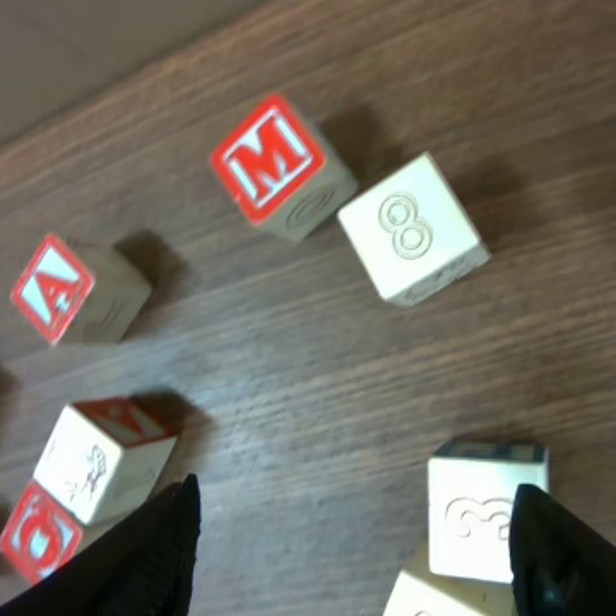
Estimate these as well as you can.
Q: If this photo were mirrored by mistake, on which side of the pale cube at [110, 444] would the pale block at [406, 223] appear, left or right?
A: left
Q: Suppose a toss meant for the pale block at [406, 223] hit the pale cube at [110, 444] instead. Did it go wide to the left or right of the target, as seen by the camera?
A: left
